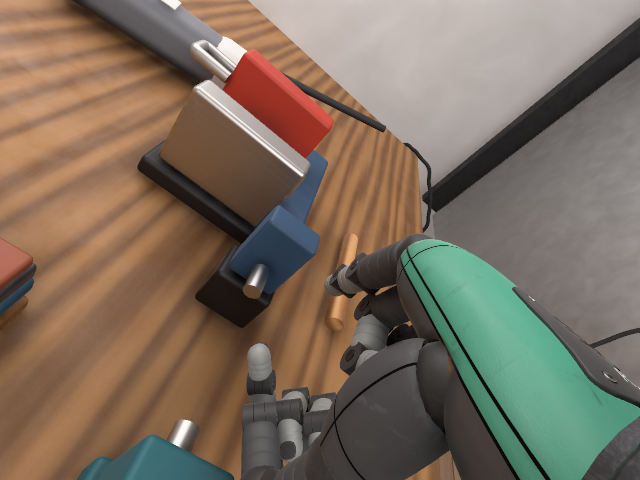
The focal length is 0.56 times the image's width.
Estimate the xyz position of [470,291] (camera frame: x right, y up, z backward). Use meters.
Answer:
(0.041, -0.014, -0.100)

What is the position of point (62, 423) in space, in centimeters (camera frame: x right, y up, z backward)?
(-17.2, -12.2, -24.6)

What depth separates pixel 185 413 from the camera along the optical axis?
298mm

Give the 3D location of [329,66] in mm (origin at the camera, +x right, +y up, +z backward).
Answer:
(49, 889, -1887)

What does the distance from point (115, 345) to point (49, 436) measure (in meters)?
0.071

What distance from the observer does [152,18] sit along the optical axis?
1.695ft

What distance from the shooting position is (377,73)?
1.865 metres

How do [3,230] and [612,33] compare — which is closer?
[3,230]

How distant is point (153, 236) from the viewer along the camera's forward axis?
1.232 feet

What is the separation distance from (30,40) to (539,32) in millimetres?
1925

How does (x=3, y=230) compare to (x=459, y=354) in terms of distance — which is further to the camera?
(x=3, y=230)

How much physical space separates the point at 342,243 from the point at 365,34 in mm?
1566

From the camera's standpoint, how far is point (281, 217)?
1.014 feet

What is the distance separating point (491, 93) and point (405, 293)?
2034mm

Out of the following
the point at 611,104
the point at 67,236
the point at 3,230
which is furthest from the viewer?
the point at 611,104

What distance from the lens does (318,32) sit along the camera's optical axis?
1.806 metres

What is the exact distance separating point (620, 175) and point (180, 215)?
1.320m

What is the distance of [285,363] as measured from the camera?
38.8 centimetres

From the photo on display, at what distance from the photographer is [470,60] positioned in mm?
1758

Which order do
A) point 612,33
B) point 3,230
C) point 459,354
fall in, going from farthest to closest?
point 612,33
point 3,230
point 459,354

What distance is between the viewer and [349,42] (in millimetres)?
1807

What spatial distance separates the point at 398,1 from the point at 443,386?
1968 millimetres

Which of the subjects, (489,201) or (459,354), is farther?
(489,201)
